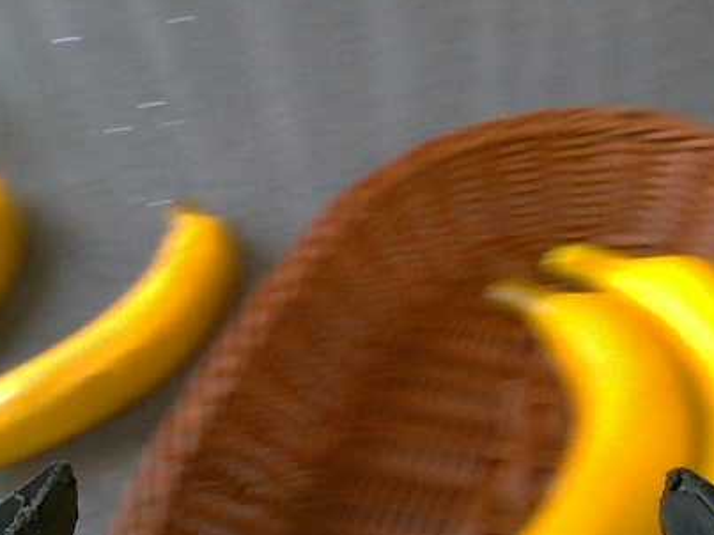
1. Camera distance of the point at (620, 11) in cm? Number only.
47.5
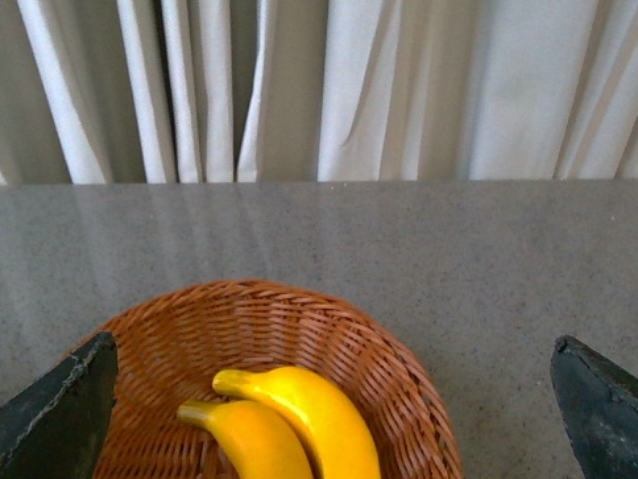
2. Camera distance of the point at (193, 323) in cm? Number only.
37.8
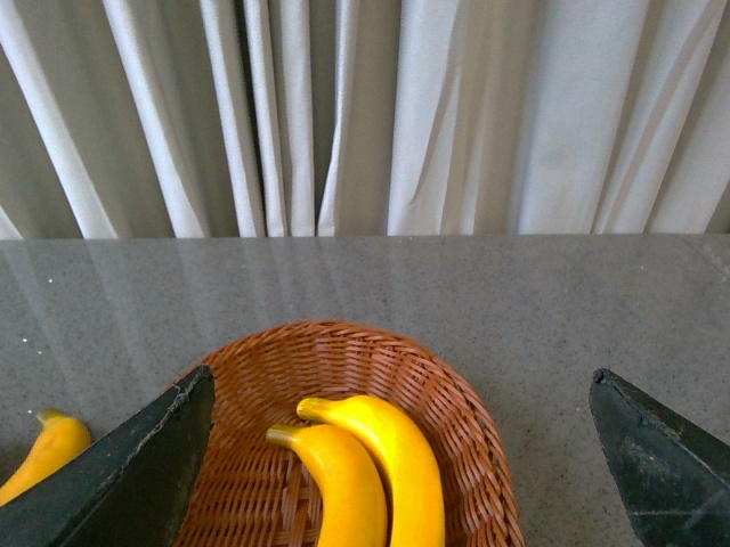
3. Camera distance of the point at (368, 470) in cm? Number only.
29.0
